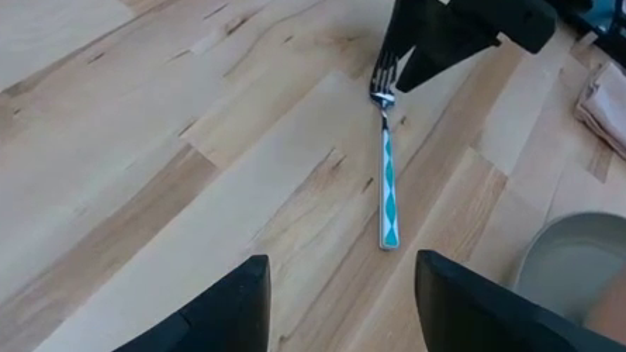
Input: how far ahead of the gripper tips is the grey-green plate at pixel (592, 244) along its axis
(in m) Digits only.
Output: 0.236
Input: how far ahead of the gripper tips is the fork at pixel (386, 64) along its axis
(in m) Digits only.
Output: 0.308
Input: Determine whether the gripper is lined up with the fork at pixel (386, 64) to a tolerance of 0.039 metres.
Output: no
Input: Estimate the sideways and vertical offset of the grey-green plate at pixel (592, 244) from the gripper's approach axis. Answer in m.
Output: right by 0.228, then down by 0.108
